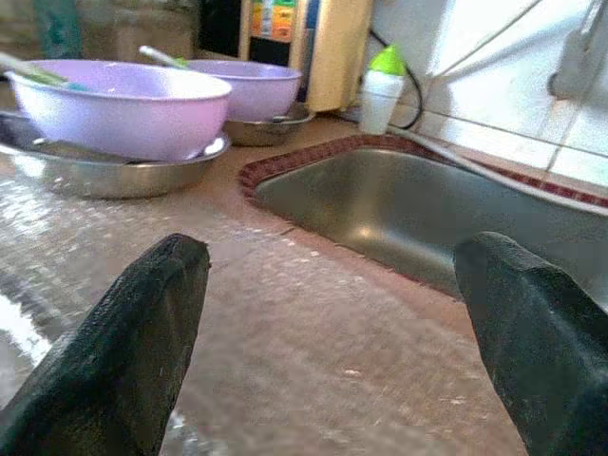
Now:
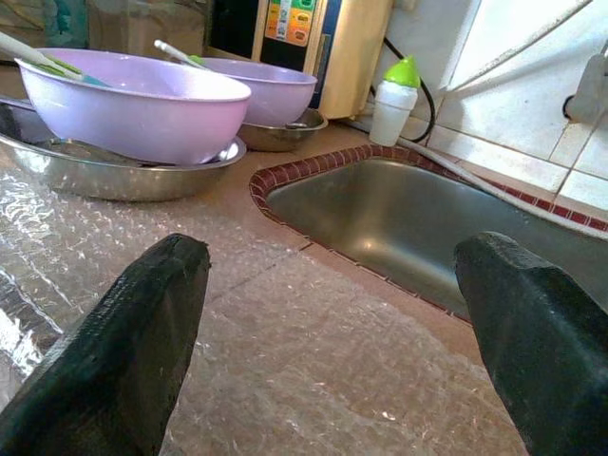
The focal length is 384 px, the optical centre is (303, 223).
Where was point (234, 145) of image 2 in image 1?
[218, 140]
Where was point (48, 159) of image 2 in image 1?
[43, 163]
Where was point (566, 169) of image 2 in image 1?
[554, 146]
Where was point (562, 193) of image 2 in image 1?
[552, 169]
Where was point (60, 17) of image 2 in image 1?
[54, 31]
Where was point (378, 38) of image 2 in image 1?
[362, 29]
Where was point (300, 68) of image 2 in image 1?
[286, 64]
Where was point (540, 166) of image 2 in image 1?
[528, 145]
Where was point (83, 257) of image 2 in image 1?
[76, 249]
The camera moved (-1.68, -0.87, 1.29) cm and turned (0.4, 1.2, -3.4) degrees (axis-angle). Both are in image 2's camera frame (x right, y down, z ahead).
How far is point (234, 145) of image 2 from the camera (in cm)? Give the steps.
In image 1: (218, 140)
Lens distortion: small
With the camera's turn undone = (218, 140) rotated by (-0.4, -1.2, 3.4) degrees = (215, 137)
Disparity in x = 215 − 234 = -19 px
Pixels from centre = 215 − 303 = -88 px
Depth = (focal length × move right − pixels from centre × move ahead) / disparity = (384 × (-1.68) − (-88) × 1.29) / (-19) = (-645.12 − (-113.52)) / (-19) = -531.6 / (-19) = 28.0 cm
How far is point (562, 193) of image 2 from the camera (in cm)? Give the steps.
In image 1: (552, 169)
Lens distortion: small
With the camera's turn undone = (552, 169) rotated by (-0.4, -1.2, 3.4) degrees = (543, 187)
Disparity in x = 543 − 562 = -19 px
Pixels from centre = 543 − 303 = 240 px
Depth = (focal length × move right − pixels from centre × move ahead) / disparity = (384 × (-1.68) − 240 × 1.29) / (-19) = (-645.12 − 309.6) / (-19) = -954.72 / (-19) = 50.2 cm
